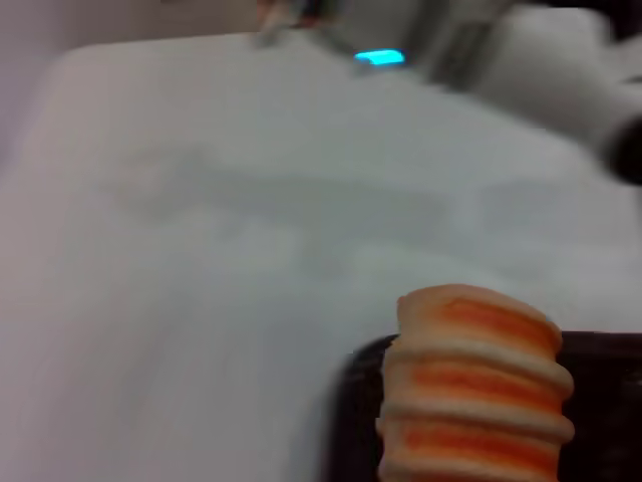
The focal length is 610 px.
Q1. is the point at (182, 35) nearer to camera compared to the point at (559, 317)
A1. no

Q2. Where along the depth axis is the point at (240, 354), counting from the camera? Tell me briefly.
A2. 465 mm from the camera.

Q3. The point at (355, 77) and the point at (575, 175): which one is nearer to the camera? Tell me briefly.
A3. The point at (575, 175), by the look of it.

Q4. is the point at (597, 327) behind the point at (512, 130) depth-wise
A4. no

